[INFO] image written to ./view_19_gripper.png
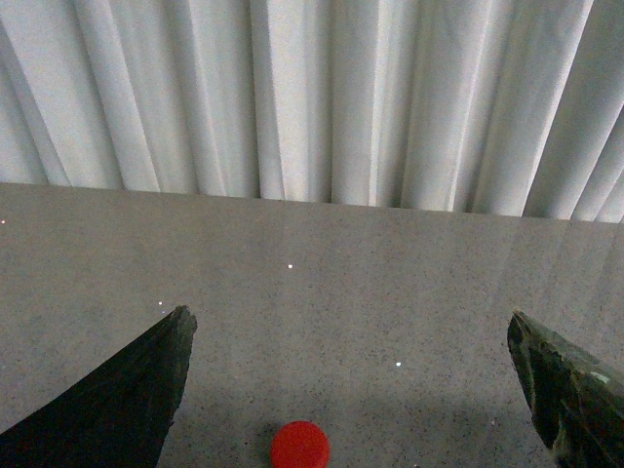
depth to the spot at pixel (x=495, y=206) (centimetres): 67
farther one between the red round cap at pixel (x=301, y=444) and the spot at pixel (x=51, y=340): spot at pixel (x=51, y=340)
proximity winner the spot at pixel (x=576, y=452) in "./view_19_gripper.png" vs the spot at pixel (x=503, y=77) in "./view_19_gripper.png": spot at pixel (x=576, y=452) in "./view_19_gripper.png"
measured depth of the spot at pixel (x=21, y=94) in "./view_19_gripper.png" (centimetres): 65
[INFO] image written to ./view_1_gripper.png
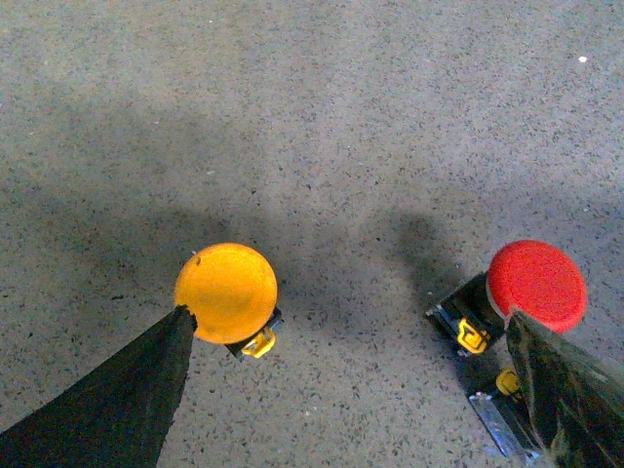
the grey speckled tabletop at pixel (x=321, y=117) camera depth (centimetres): 27
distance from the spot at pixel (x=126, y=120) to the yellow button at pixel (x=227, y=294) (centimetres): 19
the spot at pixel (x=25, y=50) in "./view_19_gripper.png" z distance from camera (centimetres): 60
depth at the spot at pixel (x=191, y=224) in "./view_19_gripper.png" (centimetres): 65
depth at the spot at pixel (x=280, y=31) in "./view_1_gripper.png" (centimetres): 31
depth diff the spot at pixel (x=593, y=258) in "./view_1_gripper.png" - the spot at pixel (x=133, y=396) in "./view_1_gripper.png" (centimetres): 16
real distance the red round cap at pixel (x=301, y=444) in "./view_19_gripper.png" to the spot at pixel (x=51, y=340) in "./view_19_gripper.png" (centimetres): 33
